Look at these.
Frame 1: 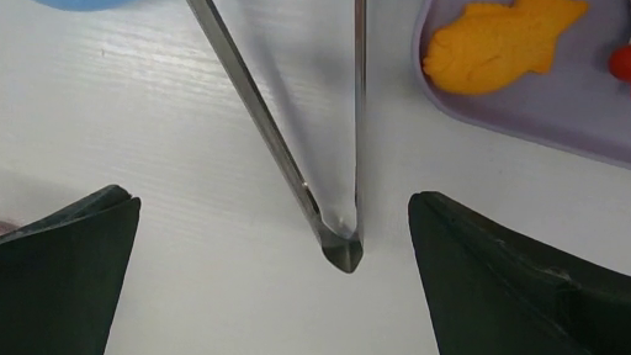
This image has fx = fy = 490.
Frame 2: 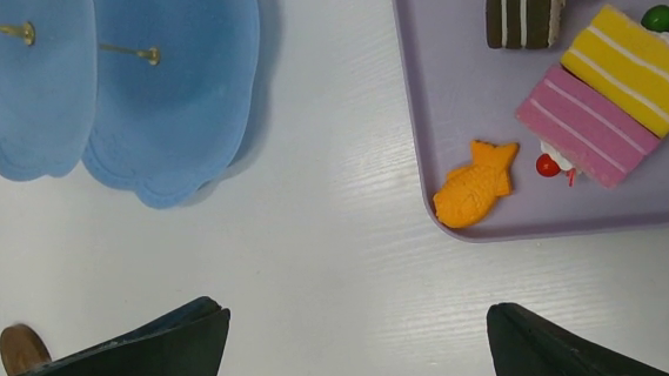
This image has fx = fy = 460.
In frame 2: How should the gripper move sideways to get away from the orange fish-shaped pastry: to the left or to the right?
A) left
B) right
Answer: A
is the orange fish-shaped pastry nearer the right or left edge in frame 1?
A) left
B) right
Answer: B
